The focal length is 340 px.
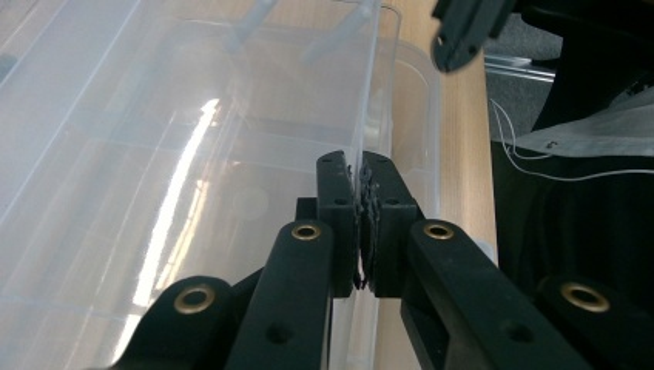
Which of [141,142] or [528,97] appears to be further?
[528,97]

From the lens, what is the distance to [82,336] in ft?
0.65

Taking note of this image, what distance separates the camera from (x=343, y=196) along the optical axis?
0.295ft

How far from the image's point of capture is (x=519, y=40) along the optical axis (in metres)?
1.26

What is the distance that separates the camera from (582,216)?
26.4 centimetres

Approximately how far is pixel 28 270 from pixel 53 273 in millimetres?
14

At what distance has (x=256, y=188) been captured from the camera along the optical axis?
0.25 meters

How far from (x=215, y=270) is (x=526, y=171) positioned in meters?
0.32

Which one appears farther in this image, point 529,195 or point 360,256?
point 529,195

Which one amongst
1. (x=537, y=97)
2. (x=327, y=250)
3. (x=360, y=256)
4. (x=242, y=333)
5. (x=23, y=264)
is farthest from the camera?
(x=537, y=97)

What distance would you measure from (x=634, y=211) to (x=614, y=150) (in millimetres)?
84

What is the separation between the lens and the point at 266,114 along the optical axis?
0.892 feet

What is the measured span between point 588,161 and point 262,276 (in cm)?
35.5

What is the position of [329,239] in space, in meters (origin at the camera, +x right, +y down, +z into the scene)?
(0.000, 0.012, 0.075)

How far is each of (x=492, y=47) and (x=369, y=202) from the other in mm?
1402

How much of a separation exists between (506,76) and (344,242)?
4.378 ft

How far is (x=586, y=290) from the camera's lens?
2.39 inches

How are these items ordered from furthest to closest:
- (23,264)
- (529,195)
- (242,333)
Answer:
(529,195), (23,264), (242,333)

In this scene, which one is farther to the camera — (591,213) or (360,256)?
(591,213)

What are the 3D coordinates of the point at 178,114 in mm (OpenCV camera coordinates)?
(-122, -58, 273)

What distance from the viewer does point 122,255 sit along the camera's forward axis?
0.744ft

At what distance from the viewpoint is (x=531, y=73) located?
1.18 meters

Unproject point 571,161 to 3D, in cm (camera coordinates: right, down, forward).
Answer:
(24.1, -2.4, 32.7)
